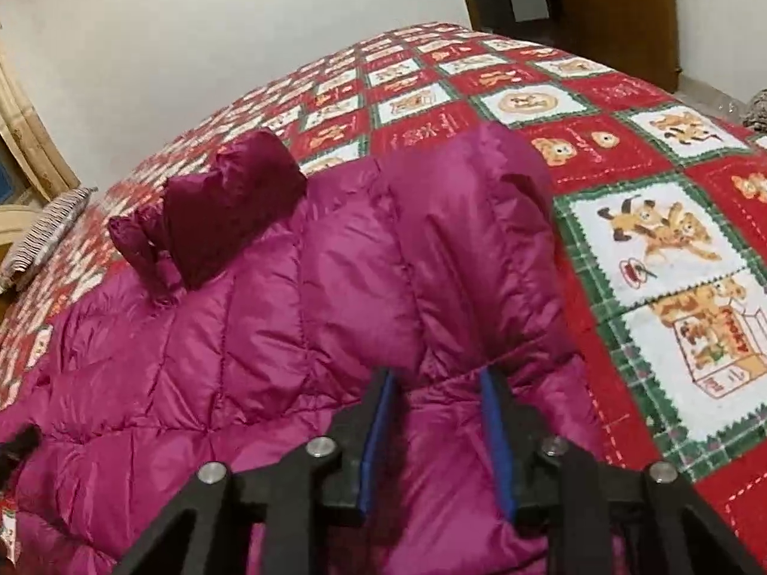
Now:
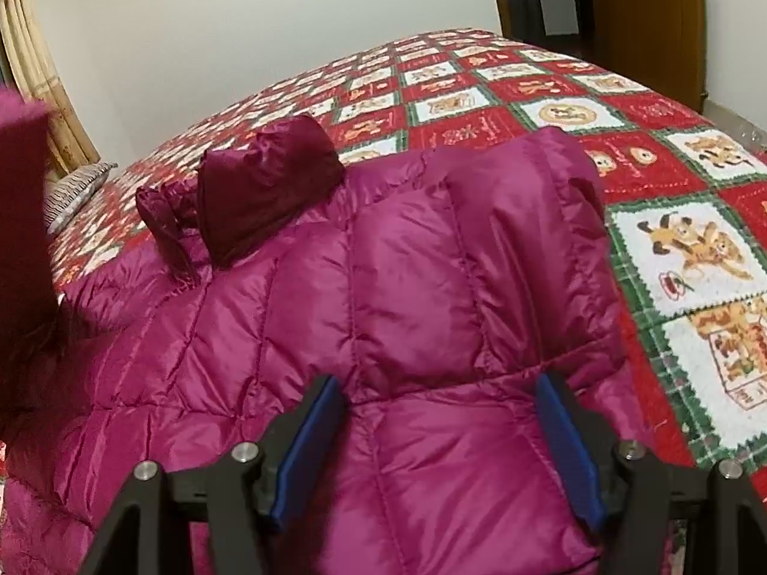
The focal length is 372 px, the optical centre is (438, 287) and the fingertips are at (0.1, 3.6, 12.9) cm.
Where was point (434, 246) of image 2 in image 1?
[377, 255]
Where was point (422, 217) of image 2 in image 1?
[366, 227]
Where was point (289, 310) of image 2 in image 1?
[246, 326]
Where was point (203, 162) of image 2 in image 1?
[166, 189]
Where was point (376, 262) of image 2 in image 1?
[322, 276]
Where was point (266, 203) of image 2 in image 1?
[230, 222]
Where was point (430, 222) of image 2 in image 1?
[373, 231]
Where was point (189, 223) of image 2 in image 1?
[163, 247]
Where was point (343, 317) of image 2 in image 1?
[295, 330]
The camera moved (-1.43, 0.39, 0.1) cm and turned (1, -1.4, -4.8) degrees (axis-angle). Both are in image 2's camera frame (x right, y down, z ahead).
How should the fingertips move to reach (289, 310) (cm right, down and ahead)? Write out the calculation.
Match in image 1: (246, 326)
Lens distortion: too large to triangulate
Depth ≈ 14.5 cm
Right of the camera ≈ -6.2 cm
Down from the camera ≈ 1.0 cm
Offset = (right, down, depth) - fingertips = (-6.2, 1.0, 14.5) - (0.1, 3.6, 12.9) = (-6.3, -2.6, 1.6) cm
Would the fingertips close on that exact spot? no
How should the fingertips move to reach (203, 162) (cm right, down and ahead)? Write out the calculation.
Match in image 1: (166, 189)
Lens distortion: too large to triangulate
Depth ≈ 17.1 cm
Right of the camera ≈ -13.3 cm
Down from the camera ≈ -7.1 cm
Offset = (right, down, depth) - fingertips = (-13.3, -7.1, 17.1) - (0.1, 3.6, 12.9) = (-13.4, -10.7, 4.2) cm
Would the fingertips close on that exact spot? no
